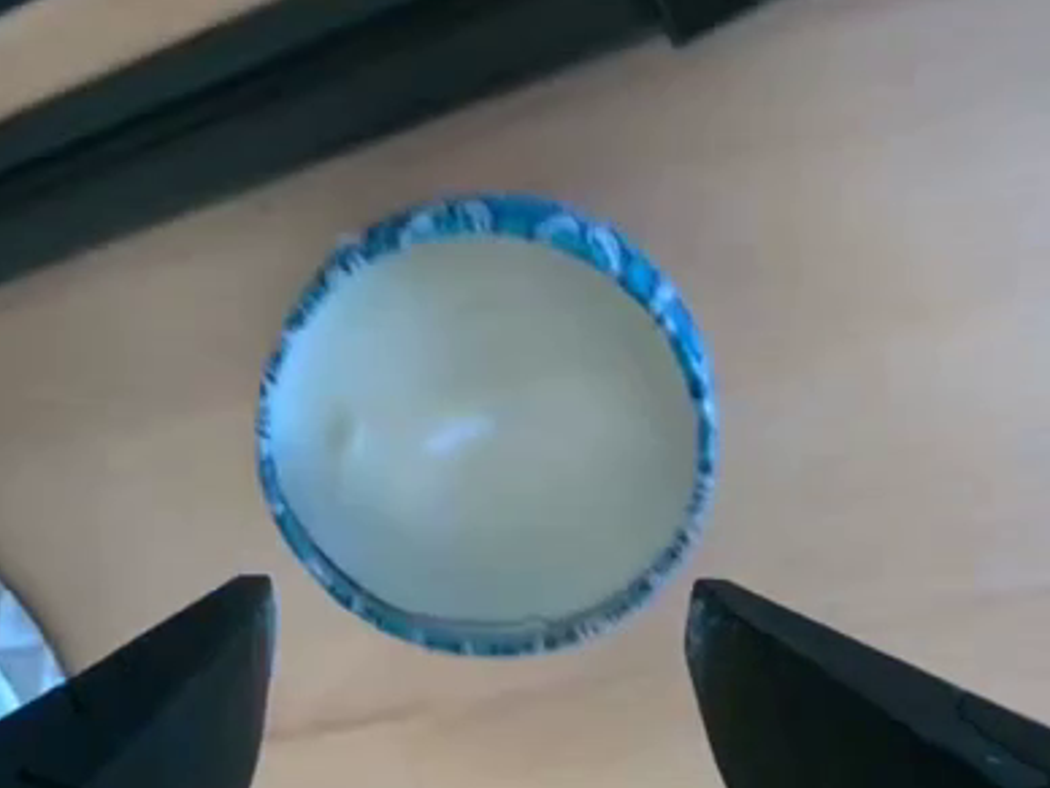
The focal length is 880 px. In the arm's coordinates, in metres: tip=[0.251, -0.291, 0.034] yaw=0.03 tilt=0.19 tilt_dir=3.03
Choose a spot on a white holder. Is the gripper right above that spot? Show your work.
White holder: pixel (488, 426)
Where the gripper would land: (501, 572)
Error right in the image ≈ -0.002 m
Error up in the image ≈ 0.020 m
Image right, in the arm's axes = (cos(yaw), sin(yaw)) = (cos(0.03), sin(0.03)) = (1.000, 0.030)
Image up, in the arm's axes = (-sin(yaw), cos(yaw)) = (-0.030, 1.000)
Move = error right × image right + error up × image up = -0.002 × (1.000, 0.030) + 0.020 × (-0.030, 1.000) = (-0.003, 0.020) m
New position = tip + move = (0.251, -0.291) + (-0.003, 0.020) = (0.248, -0.271) m
Distance to move = √((-0.003)² + 0.020²) = 0.02022 m
Lined up (within 0.02 m)? 0.02022 ≥ 0.02, so no
